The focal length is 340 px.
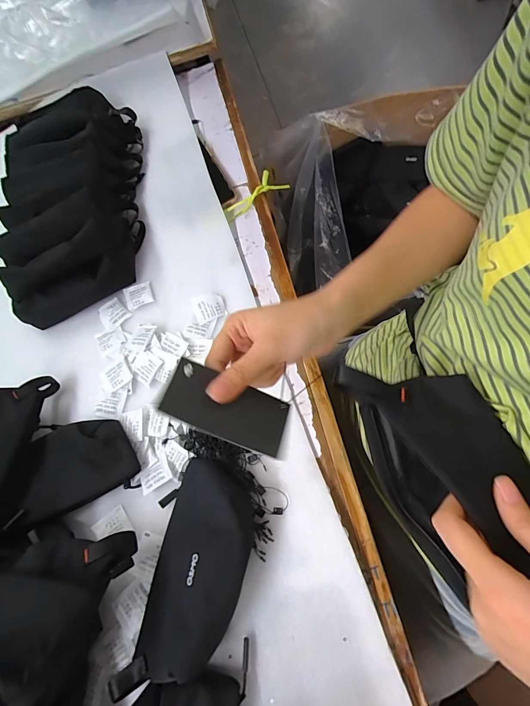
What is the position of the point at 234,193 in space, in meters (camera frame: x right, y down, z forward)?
(-0.047, -0.250, 0.531)

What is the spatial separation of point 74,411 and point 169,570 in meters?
0.235

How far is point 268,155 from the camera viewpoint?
0.708 metres

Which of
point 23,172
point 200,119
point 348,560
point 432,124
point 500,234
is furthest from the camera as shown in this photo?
point 432,124

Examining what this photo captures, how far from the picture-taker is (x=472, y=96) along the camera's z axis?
261 mm

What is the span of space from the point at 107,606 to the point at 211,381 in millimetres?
307

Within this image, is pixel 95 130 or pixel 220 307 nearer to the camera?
pixel 220 307

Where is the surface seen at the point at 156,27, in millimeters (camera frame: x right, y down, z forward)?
(-186, -559, 584)

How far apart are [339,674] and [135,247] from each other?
567 millimetres

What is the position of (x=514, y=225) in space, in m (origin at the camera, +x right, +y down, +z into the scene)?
(0.154, -0.079, 0.210)

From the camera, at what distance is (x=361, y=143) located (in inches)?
33.85

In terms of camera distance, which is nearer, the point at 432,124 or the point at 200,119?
the point at 200,119

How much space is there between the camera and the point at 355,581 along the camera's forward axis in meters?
0.331

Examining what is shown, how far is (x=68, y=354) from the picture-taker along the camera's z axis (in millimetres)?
484

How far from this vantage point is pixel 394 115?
815 millimetres

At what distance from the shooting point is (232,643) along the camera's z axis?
13.08 inches

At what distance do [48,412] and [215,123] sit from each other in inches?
21.29

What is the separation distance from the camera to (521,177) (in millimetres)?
210

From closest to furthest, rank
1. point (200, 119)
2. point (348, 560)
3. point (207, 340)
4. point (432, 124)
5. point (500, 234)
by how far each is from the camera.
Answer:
point (500, 234)
point (348, 560)
point (207, 340)
point (200, 119)
point (432, 124)

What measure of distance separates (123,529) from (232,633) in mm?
156

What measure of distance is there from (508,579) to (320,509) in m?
0.201

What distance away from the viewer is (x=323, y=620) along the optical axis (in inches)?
12.78
